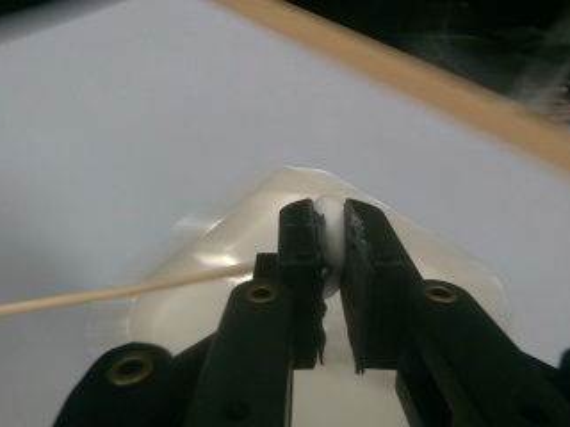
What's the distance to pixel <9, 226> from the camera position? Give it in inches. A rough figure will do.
Estimated at 9 inches.
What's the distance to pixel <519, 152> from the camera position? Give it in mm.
It's roughly 297 millimeters from the lens.
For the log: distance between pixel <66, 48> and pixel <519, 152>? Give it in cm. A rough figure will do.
Just about 40 centimeters.
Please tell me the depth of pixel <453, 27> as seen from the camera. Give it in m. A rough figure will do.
Looks like 1.64 meters.
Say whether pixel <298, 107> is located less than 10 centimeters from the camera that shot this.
no
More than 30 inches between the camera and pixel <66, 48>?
no
